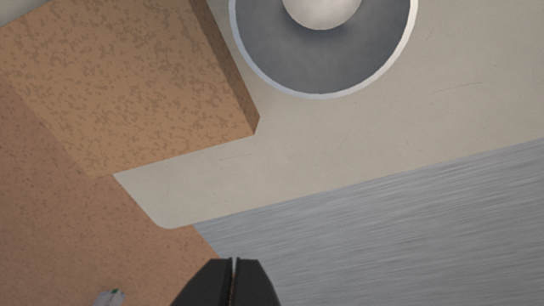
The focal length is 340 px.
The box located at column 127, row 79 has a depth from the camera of 23.8 cm.
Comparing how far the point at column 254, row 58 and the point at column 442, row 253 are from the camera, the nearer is the point at column 254, row 58.
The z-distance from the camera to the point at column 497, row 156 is 26.7 cm.
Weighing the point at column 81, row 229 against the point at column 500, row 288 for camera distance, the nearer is the point at column 500, row 288.
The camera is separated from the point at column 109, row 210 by 145.0 cm.
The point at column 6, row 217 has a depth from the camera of 157.9 cm.
